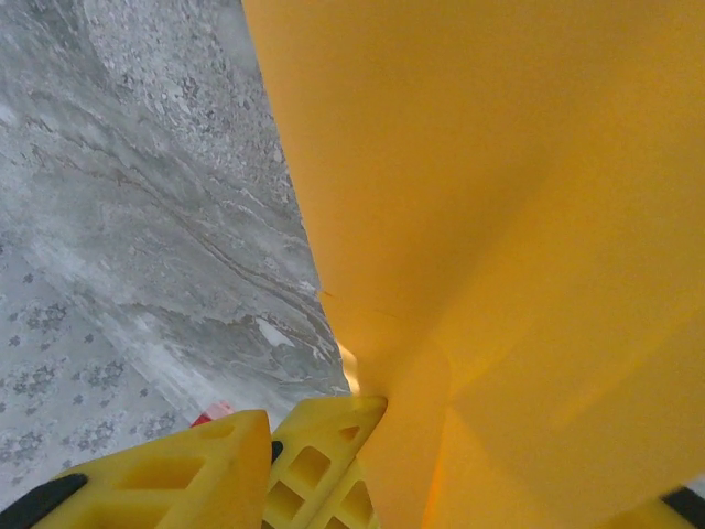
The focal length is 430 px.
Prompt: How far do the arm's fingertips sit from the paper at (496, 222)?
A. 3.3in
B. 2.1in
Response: B.

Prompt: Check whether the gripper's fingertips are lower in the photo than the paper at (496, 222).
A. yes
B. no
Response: A.

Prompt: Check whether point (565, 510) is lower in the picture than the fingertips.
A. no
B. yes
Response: B.

